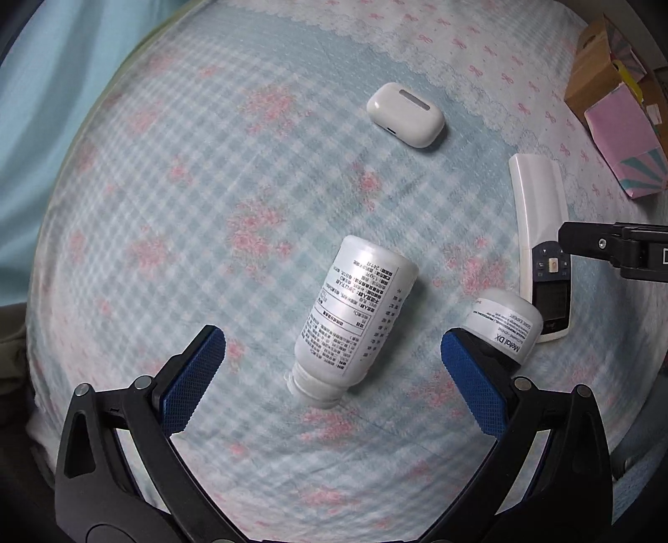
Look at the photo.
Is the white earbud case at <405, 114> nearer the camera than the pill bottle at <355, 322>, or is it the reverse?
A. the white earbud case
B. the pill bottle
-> B. the pill bottle
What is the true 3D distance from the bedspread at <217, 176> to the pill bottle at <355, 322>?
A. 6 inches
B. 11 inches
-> A. 6 inches
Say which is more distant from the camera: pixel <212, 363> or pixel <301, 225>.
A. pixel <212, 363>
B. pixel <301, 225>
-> B. pixel <301, 225>
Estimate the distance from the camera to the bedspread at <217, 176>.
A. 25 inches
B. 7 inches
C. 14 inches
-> B. 7 inches
